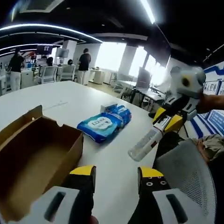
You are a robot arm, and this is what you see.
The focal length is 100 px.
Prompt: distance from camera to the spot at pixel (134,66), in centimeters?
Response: The depth is 385.9 centimeters.

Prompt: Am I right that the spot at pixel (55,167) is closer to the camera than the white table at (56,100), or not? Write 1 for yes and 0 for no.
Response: 1

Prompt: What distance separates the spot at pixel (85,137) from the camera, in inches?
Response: About 13.8 inches from the camera.

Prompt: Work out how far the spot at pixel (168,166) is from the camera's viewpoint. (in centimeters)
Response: 24.5 centimeters.

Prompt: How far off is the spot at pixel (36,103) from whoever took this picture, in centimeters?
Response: I'd say 45.9 centimeters.

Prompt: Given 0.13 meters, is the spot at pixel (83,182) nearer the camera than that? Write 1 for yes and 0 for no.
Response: 1

